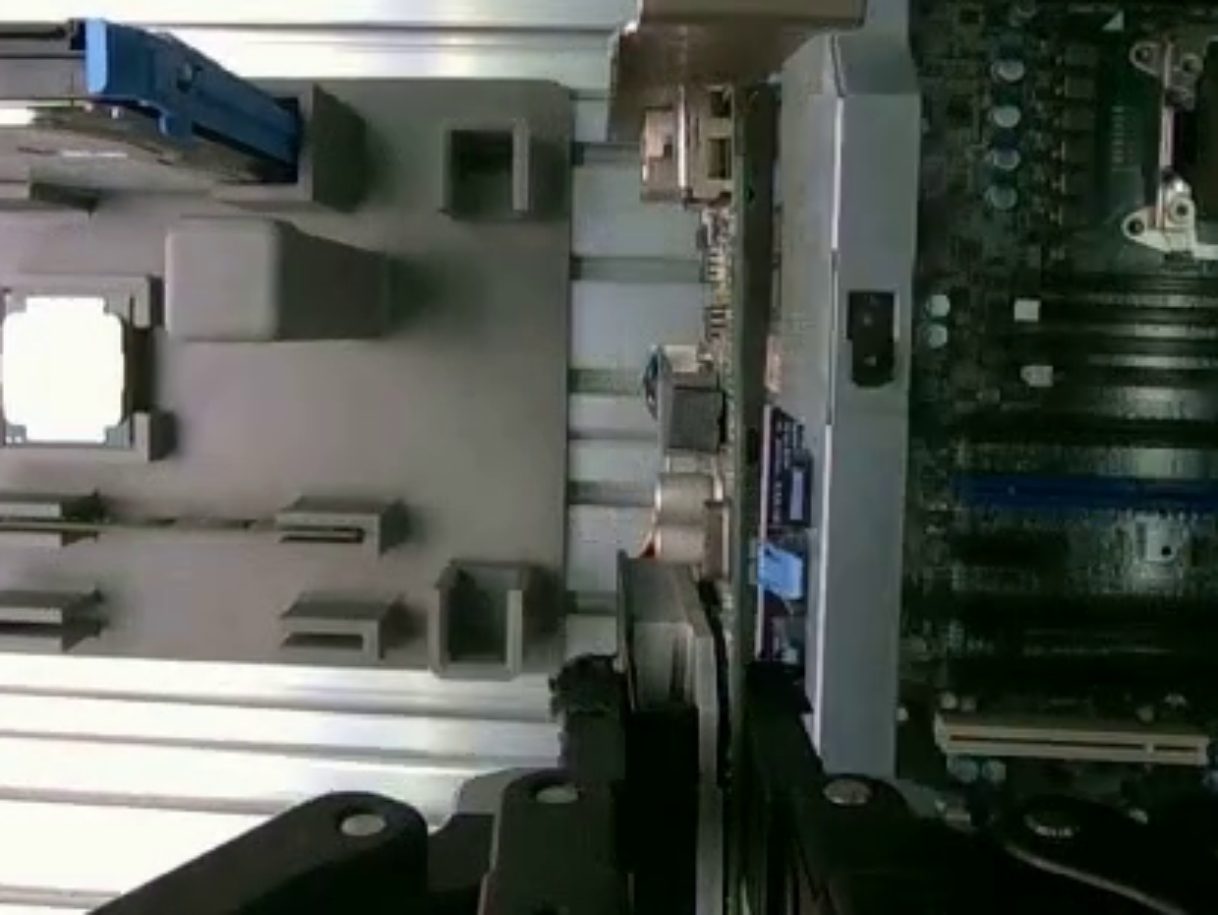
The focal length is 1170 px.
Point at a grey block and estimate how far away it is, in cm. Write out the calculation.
Position in the image: (246, 278)
Opposite edges: (277, 219), (277, 340)
Apparent size = 340 - 219 = 121 px
Real size ≈ 2.8 cm
Distance from the camera = focal length · real size / apparent size = 1170 · 2.8 / 121 = 27.1 cm
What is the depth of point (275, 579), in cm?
41.2
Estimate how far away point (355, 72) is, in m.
0.411
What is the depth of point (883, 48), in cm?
24.6
